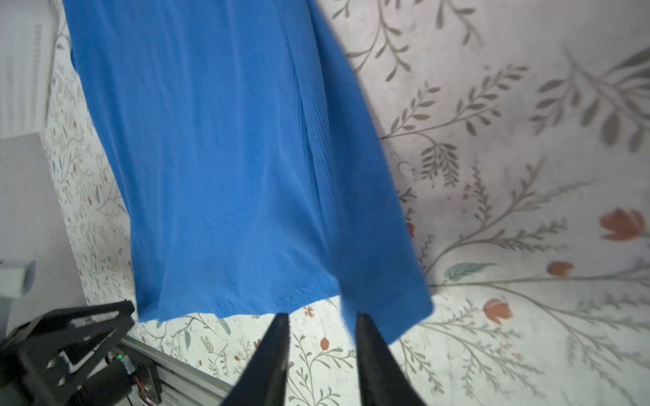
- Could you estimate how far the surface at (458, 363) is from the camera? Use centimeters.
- Roughly 13 centimeters
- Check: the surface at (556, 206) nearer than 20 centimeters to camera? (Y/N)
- Y
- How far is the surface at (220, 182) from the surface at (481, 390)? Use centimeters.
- Roughly 22 centimeters
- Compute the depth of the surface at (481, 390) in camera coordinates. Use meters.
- Roughly 0.12 meters
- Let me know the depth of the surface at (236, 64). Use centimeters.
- Roughly 16 centimeters
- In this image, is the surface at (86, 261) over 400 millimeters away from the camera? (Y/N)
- Y
